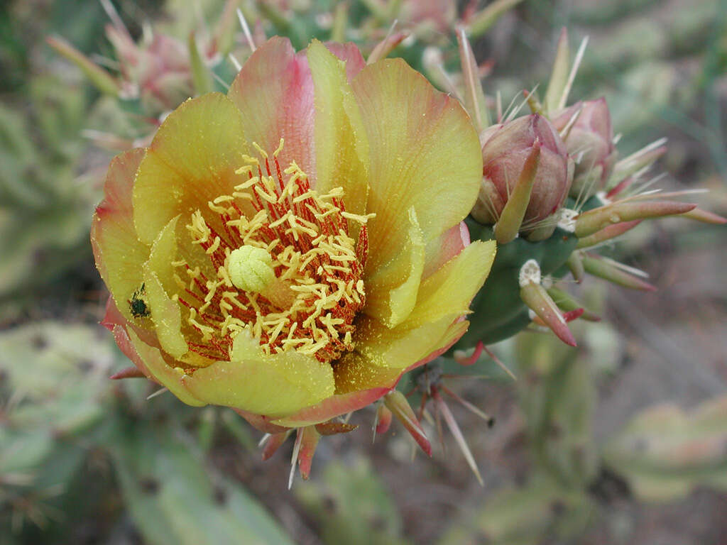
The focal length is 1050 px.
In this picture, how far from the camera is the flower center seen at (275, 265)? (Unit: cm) around 15.3 centimeters
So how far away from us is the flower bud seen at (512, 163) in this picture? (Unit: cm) around 13.5 centimeters
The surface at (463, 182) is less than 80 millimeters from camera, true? no
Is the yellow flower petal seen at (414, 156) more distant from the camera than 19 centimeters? no
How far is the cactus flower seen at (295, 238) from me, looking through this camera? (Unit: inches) around 6.0 inches
